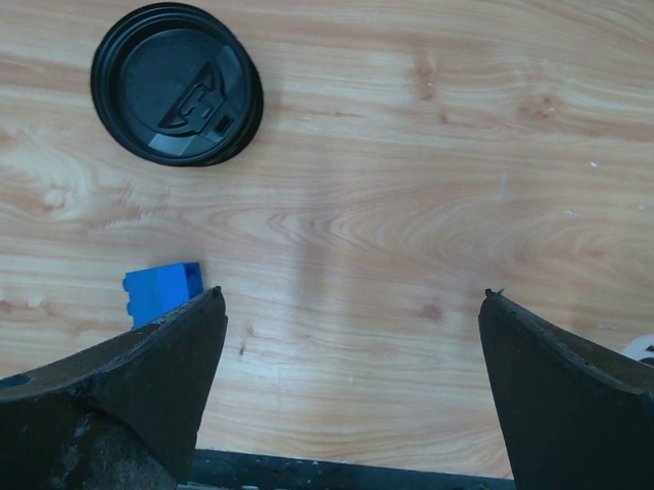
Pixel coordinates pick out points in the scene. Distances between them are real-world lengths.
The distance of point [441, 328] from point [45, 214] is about 11.7 in.
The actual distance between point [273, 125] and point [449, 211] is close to 5.6 in.
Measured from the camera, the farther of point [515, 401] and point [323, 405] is point [323, 405].
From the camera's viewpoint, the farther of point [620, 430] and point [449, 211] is point [449, 211].
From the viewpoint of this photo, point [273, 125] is 12.7 in away.
